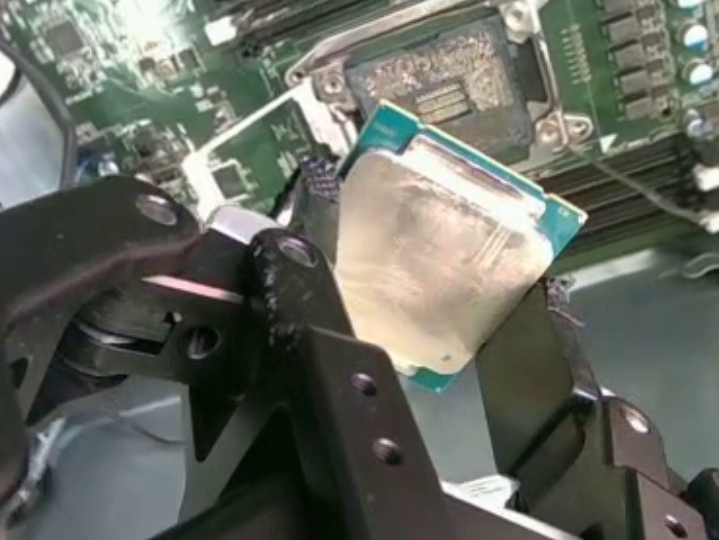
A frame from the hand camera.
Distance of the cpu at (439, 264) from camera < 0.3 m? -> Yes.
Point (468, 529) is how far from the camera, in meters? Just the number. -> 0.084
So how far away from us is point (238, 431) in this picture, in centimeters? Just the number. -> 9.7
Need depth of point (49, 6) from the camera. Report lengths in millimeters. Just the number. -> 282
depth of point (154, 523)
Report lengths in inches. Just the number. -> 11.8
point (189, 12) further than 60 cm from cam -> No.
